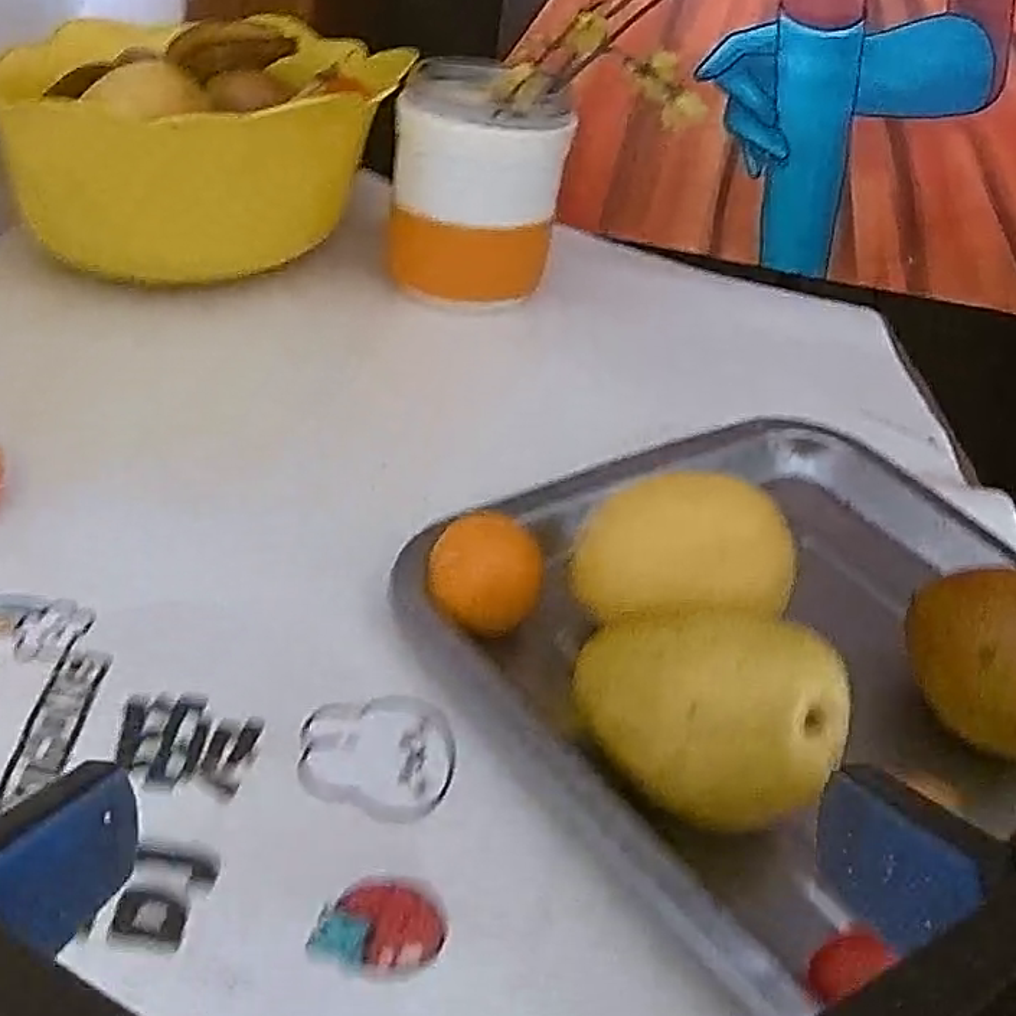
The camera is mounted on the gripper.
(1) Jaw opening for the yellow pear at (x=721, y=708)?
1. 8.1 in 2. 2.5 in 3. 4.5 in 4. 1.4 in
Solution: 2. 2.5 in
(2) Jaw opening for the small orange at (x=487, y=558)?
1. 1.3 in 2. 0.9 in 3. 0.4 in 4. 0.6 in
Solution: 1. 1.3 in
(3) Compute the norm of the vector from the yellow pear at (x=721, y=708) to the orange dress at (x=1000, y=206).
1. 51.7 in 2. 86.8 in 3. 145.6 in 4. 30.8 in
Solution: 4. 30.8 in
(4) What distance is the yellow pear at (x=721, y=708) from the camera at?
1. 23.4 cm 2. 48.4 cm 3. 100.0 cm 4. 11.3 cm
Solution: 1. 23.4 cm
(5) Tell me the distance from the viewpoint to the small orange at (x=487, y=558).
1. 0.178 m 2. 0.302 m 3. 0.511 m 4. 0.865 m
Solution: 2. 0.302 m
